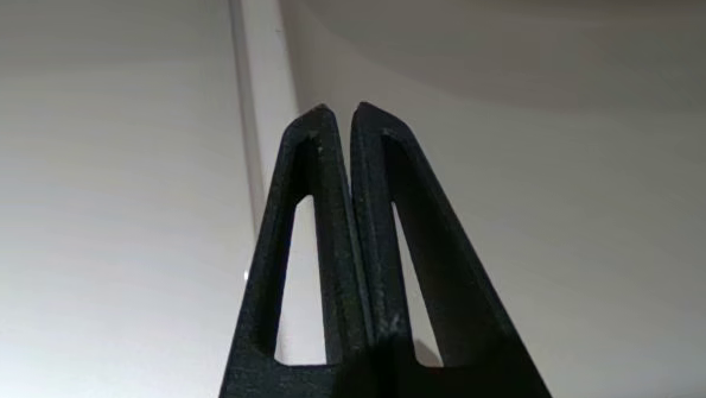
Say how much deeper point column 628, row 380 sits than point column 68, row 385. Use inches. 3 inches
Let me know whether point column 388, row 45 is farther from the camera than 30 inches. no
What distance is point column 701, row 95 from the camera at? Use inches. 18 inches
